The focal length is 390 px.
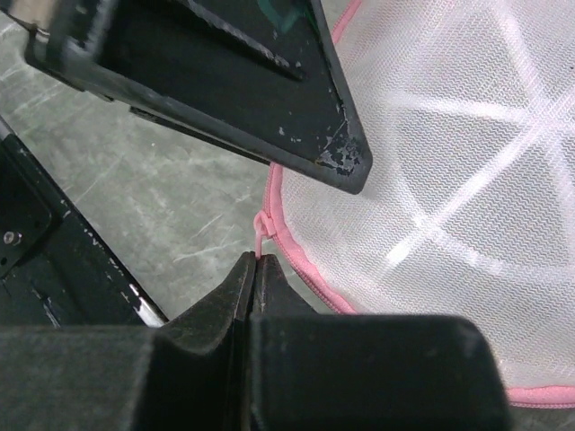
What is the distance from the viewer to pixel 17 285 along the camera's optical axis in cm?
30.1

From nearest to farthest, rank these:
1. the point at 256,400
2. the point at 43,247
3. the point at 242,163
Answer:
the point at 256,400
the point at 242,163
the point at 43,247

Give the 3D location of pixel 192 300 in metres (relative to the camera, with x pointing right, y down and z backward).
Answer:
(-0.066, 0.059, -0.268)

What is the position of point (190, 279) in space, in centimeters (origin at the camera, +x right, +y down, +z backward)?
(-6.8, 4.5, -27.2)

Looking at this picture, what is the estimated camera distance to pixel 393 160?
12.8cm

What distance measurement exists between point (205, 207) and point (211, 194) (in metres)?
0.011

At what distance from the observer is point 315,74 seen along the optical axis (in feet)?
0.350

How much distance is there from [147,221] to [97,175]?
0.220 ft

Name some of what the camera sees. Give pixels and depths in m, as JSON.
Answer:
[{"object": "bag", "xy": [508, 206], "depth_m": 0.120}]

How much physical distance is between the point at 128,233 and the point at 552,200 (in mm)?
268

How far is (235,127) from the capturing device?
9.7 cm

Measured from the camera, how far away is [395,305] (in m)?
0.130

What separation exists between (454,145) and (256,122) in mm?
65

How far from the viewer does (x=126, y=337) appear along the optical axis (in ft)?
0.108

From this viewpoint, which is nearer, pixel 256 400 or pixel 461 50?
pixel 256 400

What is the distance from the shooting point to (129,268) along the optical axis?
0.286 m

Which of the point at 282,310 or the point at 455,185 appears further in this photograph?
the point at 455,185

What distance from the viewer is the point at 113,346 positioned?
0.106ft
